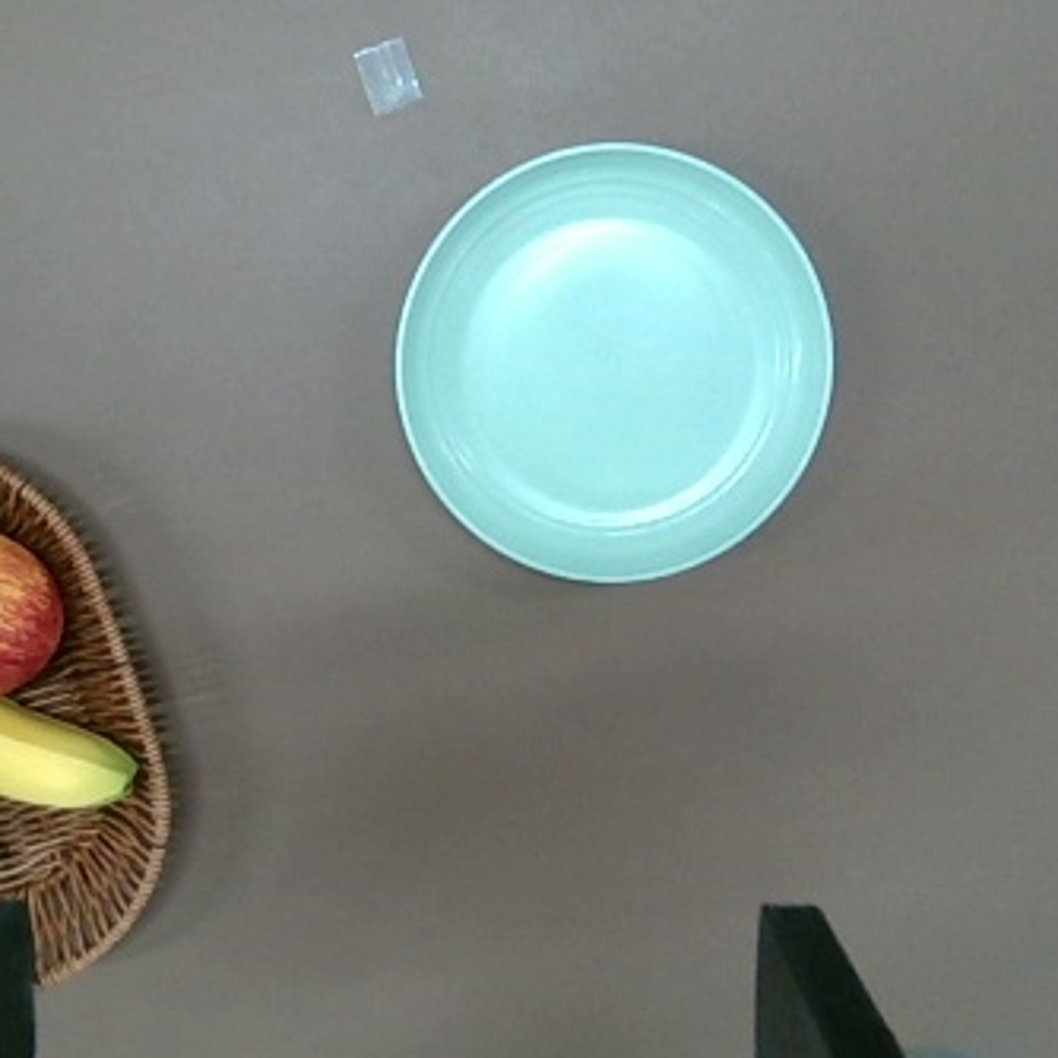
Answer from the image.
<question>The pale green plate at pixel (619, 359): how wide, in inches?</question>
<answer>about 7.8 in</answer>
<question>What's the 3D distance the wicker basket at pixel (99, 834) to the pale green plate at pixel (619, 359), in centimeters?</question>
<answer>about 33.7 cm</answer>
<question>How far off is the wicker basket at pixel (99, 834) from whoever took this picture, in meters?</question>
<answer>about 0.590 m</answer>
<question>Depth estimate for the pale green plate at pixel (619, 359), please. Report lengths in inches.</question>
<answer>about 22.6 in</answer>
